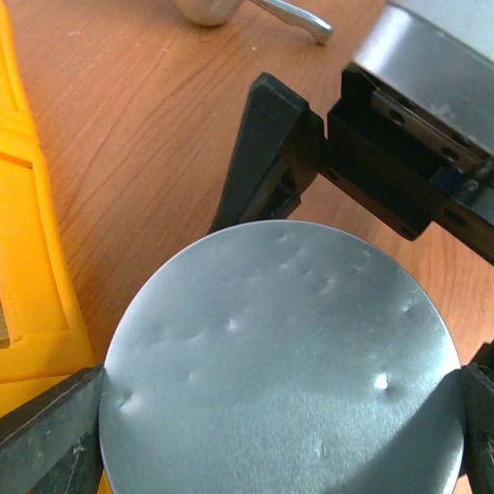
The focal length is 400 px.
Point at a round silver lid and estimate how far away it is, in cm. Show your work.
Pixel: (284, 361)
Edges: (106, 357), (456, 357)
Apparent span = 456 − 106 = 350 px
Physical span ≈ 8.1 cm
Distance from the camera = focal length × physical span ÷ apparent span = 400 × 8.1 ÷ 350 = 9.3 cm
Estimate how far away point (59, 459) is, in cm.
7.8
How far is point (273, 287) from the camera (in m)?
0.10
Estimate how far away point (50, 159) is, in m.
0.23
